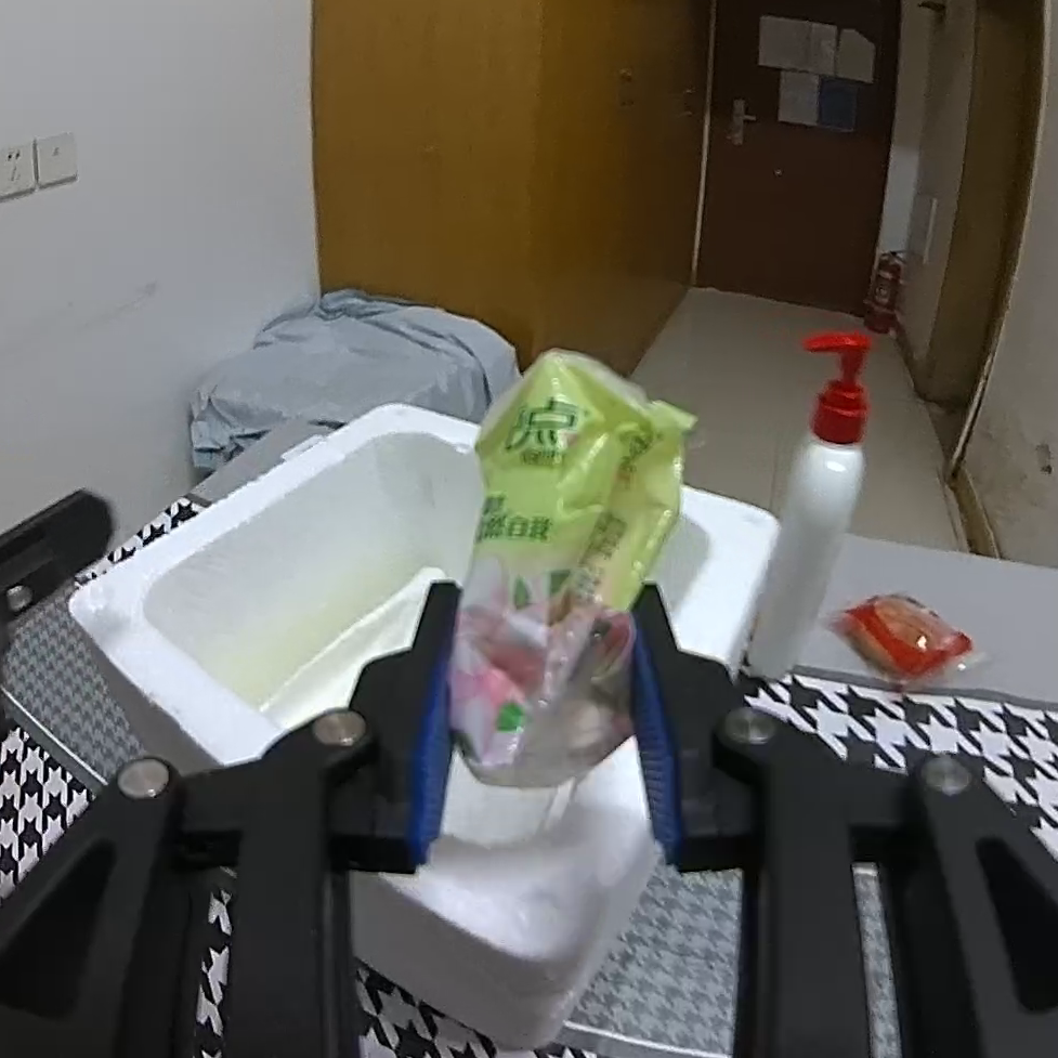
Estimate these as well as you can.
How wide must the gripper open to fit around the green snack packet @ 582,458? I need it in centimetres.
About 2.8 centimetres.
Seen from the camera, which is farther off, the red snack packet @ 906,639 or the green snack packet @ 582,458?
The red snack packet.
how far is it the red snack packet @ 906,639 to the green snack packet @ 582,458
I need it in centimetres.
About 34.5 centimetres.
